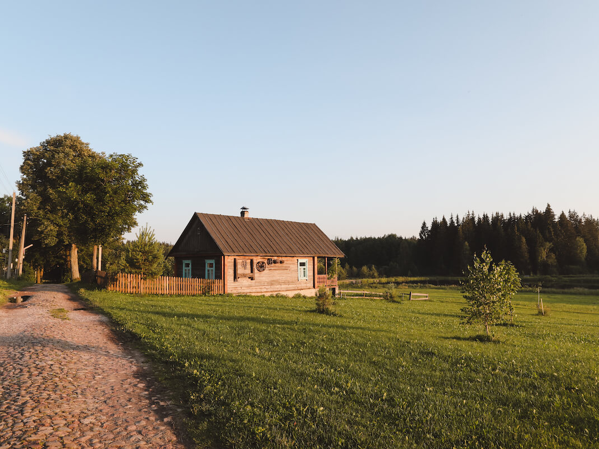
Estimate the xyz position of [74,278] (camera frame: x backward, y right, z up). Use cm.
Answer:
(-3955, -2480, -594)

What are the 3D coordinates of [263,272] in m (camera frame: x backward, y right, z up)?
(-29.38, -2.95, -3.96)

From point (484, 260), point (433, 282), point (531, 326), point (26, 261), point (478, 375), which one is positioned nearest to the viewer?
point (478, 375)

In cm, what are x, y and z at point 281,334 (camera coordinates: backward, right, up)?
(-1153, -58, -356)

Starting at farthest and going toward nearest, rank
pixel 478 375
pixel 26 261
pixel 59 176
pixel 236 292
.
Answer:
1. pixel 26 261
2. pixel 59 176
3. pixel 236 292
4. pixel 478 375

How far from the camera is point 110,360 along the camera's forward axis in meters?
8.70

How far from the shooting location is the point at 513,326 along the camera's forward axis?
16459 millimetres

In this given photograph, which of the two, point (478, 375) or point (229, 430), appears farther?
point (478, 375)

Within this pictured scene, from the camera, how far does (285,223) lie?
116ft

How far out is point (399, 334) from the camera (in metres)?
12.2

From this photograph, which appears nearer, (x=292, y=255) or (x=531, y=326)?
(x=531, y=326)

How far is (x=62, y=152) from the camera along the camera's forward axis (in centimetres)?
4032

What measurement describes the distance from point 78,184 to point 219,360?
27804 millimetres

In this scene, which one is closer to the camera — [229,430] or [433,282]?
[229,430]

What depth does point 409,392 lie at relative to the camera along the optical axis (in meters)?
6.50

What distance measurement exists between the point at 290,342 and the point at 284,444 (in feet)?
19.1

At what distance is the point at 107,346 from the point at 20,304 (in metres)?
12.3

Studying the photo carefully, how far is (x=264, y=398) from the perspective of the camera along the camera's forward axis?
6.02m

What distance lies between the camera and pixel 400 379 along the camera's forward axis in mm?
7184

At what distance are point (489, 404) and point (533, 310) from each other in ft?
87.8

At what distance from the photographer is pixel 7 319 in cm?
1369

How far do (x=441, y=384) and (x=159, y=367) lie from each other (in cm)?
606

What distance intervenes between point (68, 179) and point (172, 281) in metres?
17.6
